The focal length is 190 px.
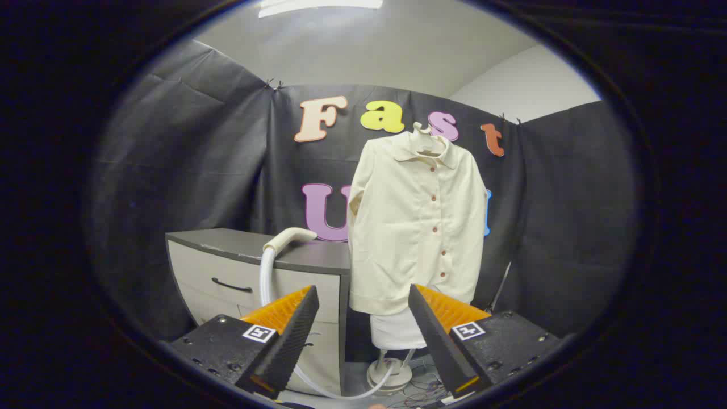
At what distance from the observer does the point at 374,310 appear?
447 mm

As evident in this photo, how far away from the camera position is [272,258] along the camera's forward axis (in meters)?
0.305

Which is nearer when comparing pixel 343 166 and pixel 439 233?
pixel 439 233

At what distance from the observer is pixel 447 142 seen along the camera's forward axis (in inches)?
21.43

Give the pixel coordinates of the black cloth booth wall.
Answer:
(199, 165)

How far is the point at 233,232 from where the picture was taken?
0.559 metres

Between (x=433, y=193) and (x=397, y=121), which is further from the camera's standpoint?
(x=397, y=121)

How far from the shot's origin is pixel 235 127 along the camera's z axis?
0.608 m

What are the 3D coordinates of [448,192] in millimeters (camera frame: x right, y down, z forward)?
(241, -67, 511)

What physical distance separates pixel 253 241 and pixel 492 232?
108.3cm

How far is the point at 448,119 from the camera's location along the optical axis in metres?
0.898

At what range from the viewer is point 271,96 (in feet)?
2.456

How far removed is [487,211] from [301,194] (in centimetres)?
97.0

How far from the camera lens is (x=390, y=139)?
0.541 metres

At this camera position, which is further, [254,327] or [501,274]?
[501,274]

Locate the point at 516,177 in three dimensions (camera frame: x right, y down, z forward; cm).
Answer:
(92.6, -24.6, 86.1)

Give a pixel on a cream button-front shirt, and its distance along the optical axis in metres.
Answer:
(417, 221), 0.489 metres

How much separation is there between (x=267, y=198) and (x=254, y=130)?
0.396m

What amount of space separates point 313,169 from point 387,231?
53.4 cm

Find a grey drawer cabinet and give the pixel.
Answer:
(253, 284)
